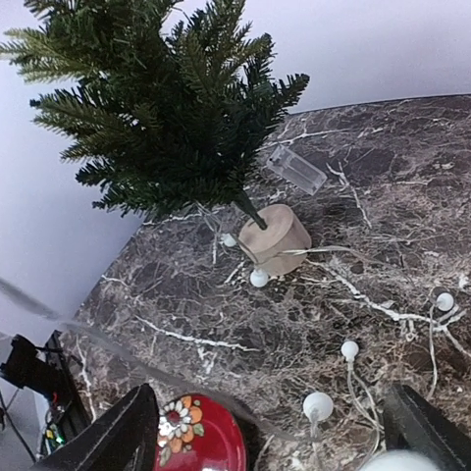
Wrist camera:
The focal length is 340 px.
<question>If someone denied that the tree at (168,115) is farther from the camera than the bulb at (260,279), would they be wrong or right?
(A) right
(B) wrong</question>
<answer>(A) right</answer>
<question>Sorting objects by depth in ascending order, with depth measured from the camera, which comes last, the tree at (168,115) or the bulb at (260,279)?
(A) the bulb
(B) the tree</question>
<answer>(A) the bulb</answer>
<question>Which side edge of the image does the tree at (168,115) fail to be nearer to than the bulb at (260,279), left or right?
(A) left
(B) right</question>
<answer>(B) right</answer>
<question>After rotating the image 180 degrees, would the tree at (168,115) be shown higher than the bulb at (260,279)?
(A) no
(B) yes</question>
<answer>(A) no</answer>
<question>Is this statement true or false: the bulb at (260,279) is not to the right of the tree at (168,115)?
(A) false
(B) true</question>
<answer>(A) false</answer>
